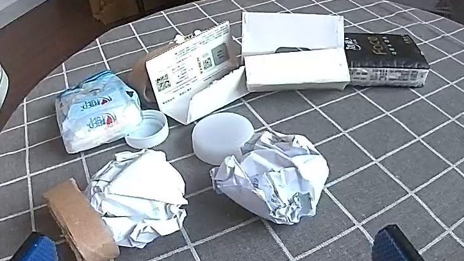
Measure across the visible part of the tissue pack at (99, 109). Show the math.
Actual span ≈ 5.7 cm
Edge pixels: (57, 126), (138, 94)
Apparent span = √((138 − 57)² + (126 − 94)²) = 87 px
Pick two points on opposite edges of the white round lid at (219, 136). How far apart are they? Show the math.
Actual span ≈ 4.0 cm
Edge pixels: (193, 150), (250, 122)
Apparent span = √((250 − 193)² + (150 − 122)²) = 64 px
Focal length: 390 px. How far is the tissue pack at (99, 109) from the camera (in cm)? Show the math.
Depth = focal length × actual span ÷ apparent span = 390 × 5.7 ÷ 87 = 25.6 cm
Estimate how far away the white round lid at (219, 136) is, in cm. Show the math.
Depth = focal length × actual span ÷ apparent span = 390 × 4.0 ÷ 64 = 24.4 cm
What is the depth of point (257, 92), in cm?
28.4
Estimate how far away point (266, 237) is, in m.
0.19
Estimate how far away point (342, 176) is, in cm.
22.0
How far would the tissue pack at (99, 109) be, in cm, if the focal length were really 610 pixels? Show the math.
Depth = focal length × actual span ÷ apparent span = 610 × 5.7 ÷ 87 = 40.0 cm
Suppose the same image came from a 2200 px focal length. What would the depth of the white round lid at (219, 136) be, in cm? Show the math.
Depth = focal length × actual span ÷ apparent span = 2200 × 4.0 ÷ 64 = 137.5 cm
